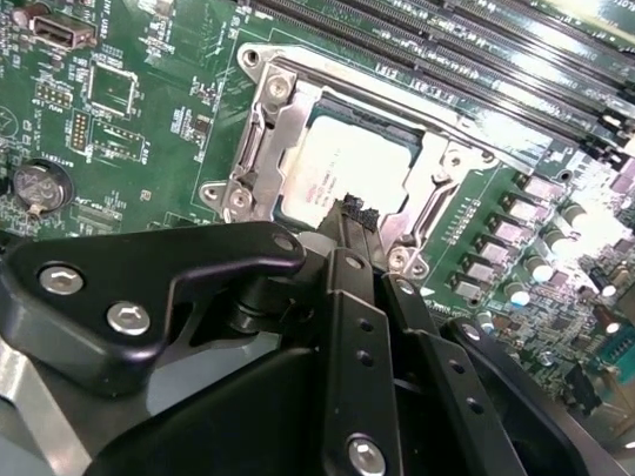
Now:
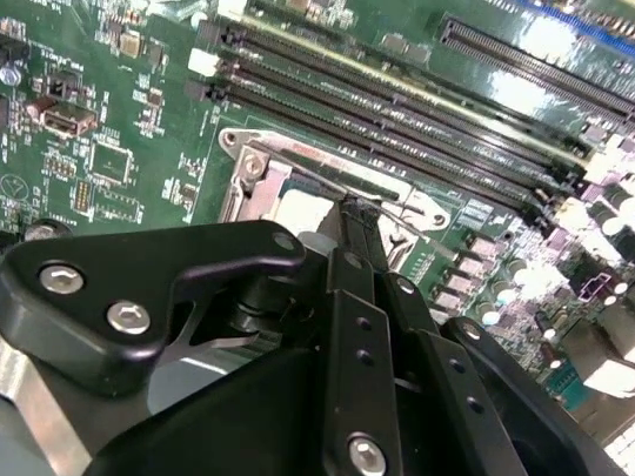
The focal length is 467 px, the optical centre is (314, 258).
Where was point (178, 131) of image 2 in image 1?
[190, 48]
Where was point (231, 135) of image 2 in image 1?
[252, 53]
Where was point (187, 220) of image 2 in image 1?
[199, 159]
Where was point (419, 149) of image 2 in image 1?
[469, 69]
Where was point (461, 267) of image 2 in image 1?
[512, 212]
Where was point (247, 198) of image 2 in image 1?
[269, 128]
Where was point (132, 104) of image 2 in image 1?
[137, 15]
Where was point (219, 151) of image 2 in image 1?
[238, 72]
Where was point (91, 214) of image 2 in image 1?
[89, 153]
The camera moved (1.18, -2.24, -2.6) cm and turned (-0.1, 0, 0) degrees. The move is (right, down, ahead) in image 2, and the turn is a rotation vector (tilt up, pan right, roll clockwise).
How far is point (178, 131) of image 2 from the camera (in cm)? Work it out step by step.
In image 1: (190, 48)
Lens distortion: small
With the camera's turn undone = (190, 48) rotated by (0.1, 0, 0) degrees = (190, 47)
Shift in y = 47 - 131 = -84 px
Pixels from centre = 47 - 258 = -211 px
Depth = (focal length * move down - pixels from centre * move ahead) / shift = (467 * (-2.24) - (-211) * (-2.6)) / (-84) = (-1046.08 - 548.6) / (-84) = -1594.68 / (-84) = 19.0 cm
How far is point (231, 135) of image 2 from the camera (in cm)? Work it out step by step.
In image 1: (252, 53)
Lens distortion: small
With the camera's turn undone = (252, 53) rotated by (0.1, 0, 0) degrees = (252, 52)
Shift in y = 52 - 135 = -83 px
Pixels from centre = 52 - 258 = -206 px
Depth = (focal length * move down - pixels from centre * move ahead) / shift = (467 * (-2.24) - (-206) * (-2.6)) / (-83) = (-1046.08 - 535.6) / (-83) = -1581.68 / (-83) = 19.1 cm
